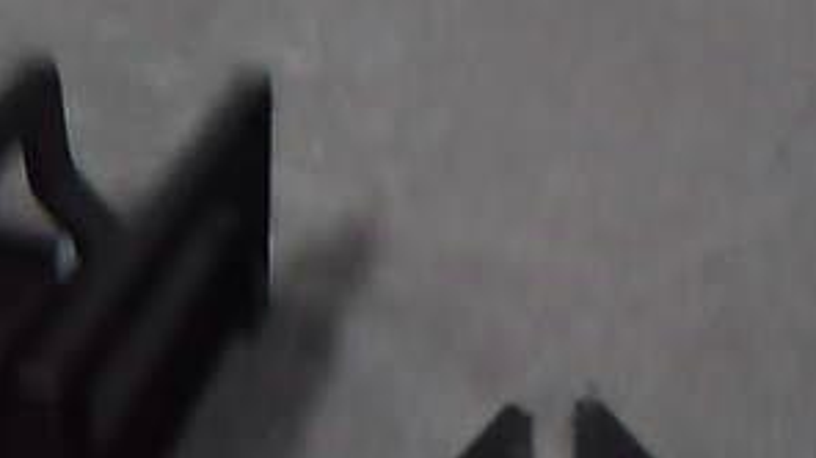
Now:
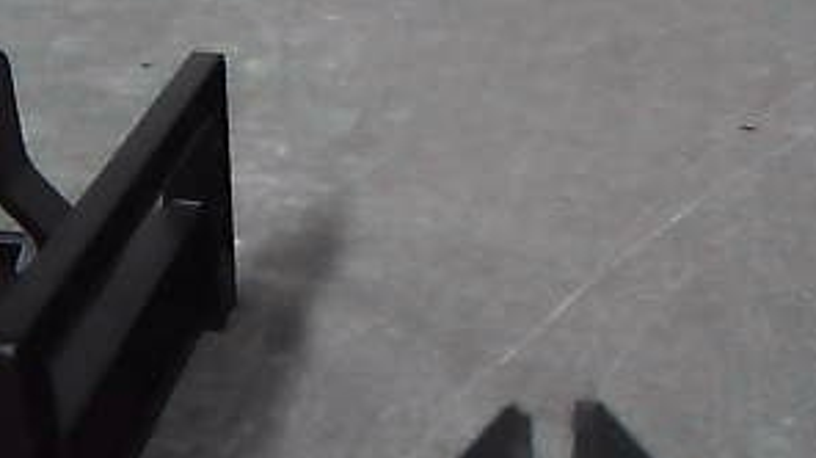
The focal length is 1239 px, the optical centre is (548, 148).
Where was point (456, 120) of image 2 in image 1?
[491, 127]
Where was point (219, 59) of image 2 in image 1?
[266, 77]
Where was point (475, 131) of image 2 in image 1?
[510, 139]
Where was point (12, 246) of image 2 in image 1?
[51, 246]
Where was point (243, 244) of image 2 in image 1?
[278, 249]
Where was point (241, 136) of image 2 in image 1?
[280, 135]
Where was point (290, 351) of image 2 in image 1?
[319, 363]
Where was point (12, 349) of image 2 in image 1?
[53, 372]
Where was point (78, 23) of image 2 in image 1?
[121, 8]
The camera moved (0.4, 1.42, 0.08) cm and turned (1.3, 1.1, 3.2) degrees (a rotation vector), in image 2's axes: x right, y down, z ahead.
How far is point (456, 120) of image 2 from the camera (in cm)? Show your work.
In image 1: (491, 127)
Lens distortion: small
With the camera's turn undone = (491, 127) rotated by (-1.3, -1.1, -3.2) degrees = (467, 159)
Disparity in y = 159 - 120 = 39 px
Pixels from centre = 159 - 148 = 11 px
Depth = (focal length * move down - pixels from centre * move ahead) / disparity = (1239 * 1.42 - 11 * 0.08) / 39 = (1759.38 - 0.88) / 39 = 1758.5 / 39 = 45.1 cm
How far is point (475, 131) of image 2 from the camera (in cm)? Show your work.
In image 1: (510, 139)
Lens distortion: small
With the camera's turn undone = (510, 139) rotated by (-1.3, -1.1, -3.2) degrees = (487, 170)
Disparity in y = 170 - 131 = 39 px
Pixels from centre = 170 - 148 = 22 px
Depth = (focal length * move down - pixels from centre * move ahead) / disparity = (1239 * 1.42 - 22 * 0.08) / 39 = (1759.38 - 1.76) / 39 = 1757.62 / 39 = 45.1 cm
